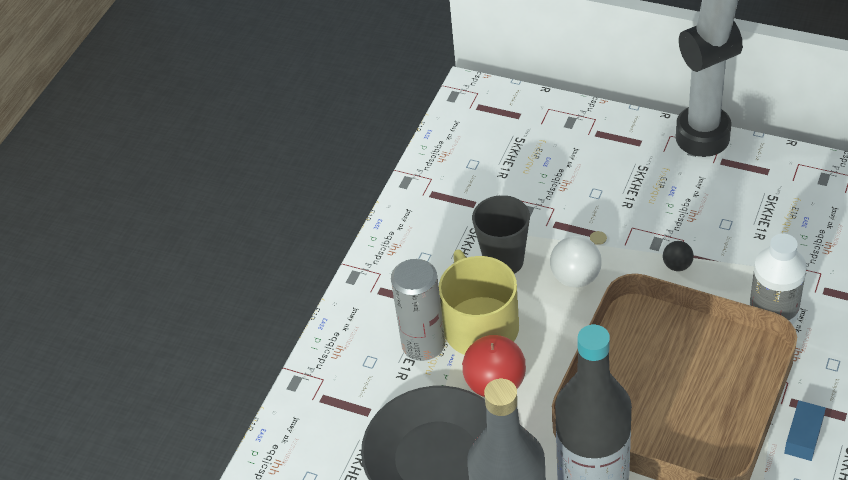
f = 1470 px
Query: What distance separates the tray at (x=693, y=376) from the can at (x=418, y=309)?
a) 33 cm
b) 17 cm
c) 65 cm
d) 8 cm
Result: a
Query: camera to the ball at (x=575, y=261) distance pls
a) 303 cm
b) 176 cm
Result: b
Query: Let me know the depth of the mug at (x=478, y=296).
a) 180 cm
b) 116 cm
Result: a
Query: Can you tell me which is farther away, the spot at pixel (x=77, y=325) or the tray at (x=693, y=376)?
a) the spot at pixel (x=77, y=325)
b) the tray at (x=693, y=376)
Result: a
